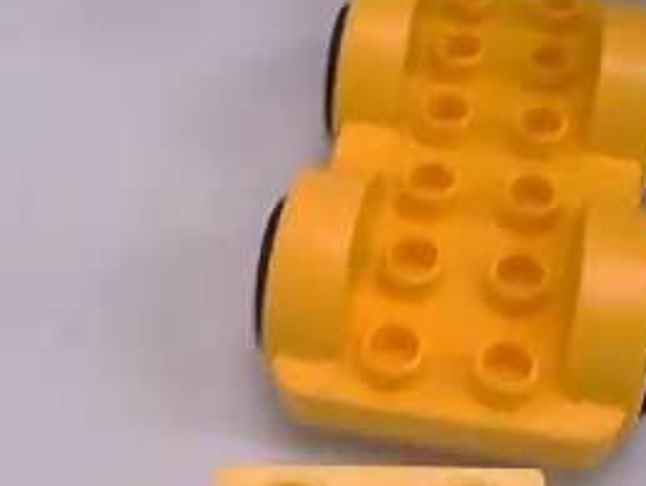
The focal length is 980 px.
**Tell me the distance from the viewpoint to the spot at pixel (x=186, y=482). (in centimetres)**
15.3 centimetres

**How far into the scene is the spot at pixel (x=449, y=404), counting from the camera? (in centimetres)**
13.6 centimetres

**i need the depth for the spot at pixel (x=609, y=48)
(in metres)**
0.166 metres

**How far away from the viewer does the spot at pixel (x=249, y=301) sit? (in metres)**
0.174 metres

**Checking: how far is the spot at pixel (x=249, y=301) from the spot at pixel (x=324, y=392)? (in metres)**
0.038 metres

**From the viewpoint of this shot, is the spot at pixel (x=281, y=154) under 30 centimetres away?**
Yes

